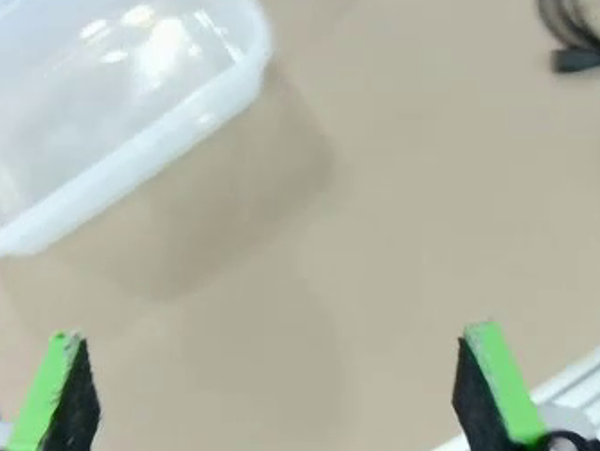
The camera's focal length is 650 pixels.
[request] If I'm looking through this camera, how far away is point (x=369, y=38)? Give it in millimeters. Leave out the unit.
[reply] 623
[request] What is the distance between the camera and point (x=352, y=162)? Give it in millimeters. Leave out the unit.
[reply] 599
[request] How far away from the viewer does point (x=460, y=11) sit? Give it in millimeters. Leave out the unit.
[reply] 621
